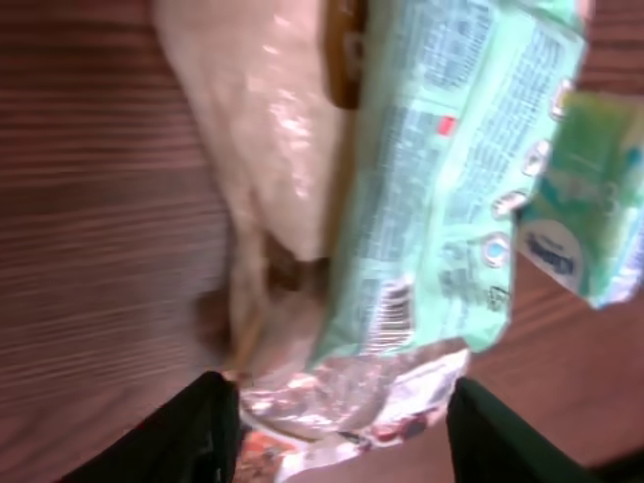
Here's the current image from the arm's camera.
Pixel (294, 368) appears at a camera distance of 15.5 centimetres.
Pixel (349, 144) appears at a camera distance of 13.8 centimetres.
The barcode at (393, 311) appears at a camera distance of 13.8 centimetres.
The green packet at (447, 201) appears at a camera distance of 13.2 centimetres.
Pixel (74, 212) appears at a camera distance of 14.6 centimetres.
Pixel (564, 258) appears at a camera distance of 17.0 centimetres.
